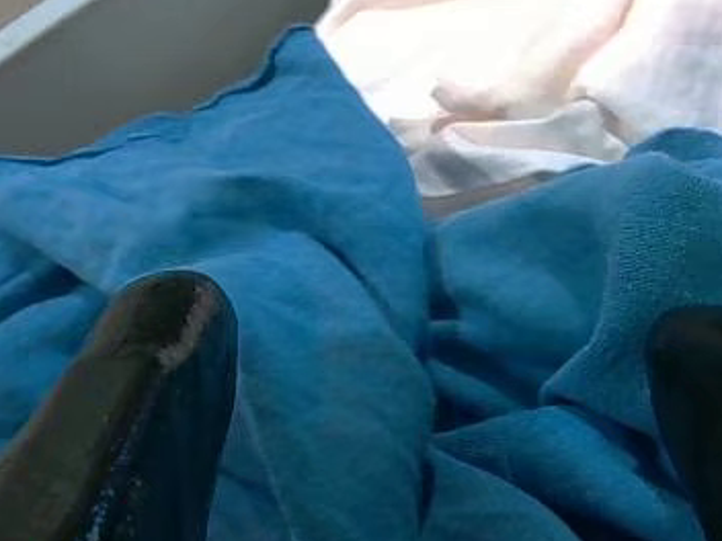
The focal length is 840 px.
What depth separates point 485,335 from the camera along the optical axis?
0.450 feet

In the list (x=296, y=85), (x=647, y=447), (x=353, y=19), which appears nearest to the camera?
(x=647, y=447)

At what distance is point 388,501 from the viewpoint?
11.2 centimetres

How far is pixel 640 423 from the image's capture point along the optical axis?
0.110 metres

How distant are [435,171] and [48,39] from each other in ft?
0.671

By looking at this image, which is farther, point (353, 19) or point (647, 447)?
point (353, 19)

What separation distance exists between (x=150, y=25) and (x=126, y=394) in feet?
1.042

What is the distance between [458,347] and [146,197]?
0.081 m

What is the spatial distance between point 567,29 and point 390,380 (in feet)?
0.447

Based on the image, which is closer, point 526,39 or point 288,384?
point 288,384

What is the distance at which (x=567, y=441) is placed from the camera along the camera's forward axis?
117 millimetres

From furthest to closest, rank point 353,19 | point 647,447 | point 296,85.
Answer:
1. point 353,19
2. point 296,85
3. point 647,447

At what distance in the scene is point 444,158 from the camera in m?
0.221

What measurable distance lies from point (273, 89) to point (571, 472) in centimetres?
15.9

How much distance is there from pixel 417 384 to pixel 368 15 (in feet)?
0.668

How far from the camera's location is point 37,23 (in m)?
0.345

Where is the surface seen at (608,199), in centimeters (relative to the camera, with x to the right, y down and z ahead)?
(3.6, -1.0, 11.9)

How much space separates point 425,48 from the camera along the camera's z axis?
0.265 metres

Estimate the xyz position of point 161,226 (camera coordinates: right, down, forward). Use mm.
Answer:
(-40, -9, 167)

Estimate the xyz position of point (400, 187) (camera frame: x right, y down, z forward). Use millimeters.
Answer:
(8, -17, 168)

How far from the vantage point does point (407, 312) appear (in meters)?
0.141

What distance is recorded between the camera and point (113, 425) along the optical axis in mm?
68

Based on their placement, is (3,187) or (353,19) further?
(353,19)
